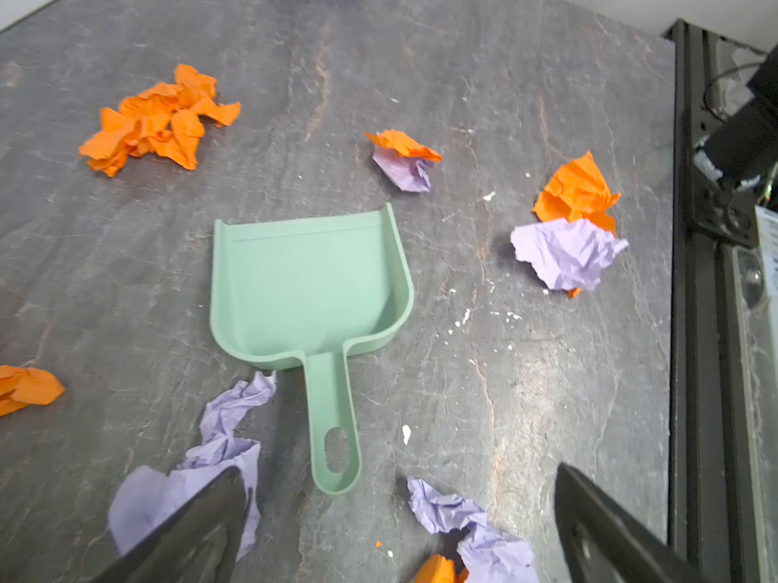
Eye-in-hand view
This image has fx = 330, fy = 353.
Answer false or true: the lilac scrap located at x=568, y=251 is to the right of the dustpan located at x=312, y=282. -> true
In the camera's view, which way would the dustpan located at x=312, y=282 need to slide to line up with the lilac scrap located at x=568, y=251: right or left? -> right
